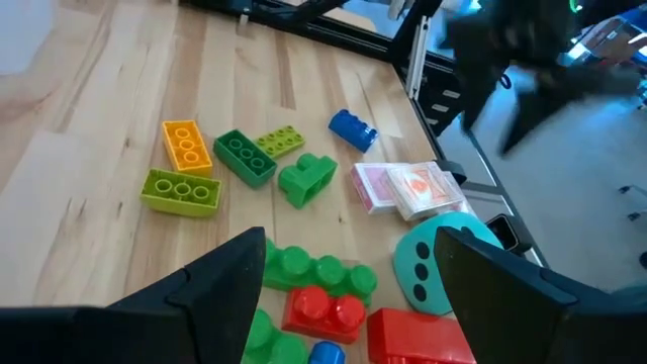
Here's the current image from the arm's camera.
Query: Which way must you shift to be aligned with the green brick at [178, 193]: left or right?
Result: Left.
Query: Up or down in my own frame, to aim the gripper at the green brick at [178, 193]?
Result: Down.
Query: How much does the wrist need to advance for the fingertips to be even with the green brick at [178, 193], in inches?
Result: Approximately 6.7 inches.
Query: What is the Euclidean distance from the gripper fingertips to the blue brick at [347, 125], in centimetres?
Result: Approximately 35.8 centimetres.
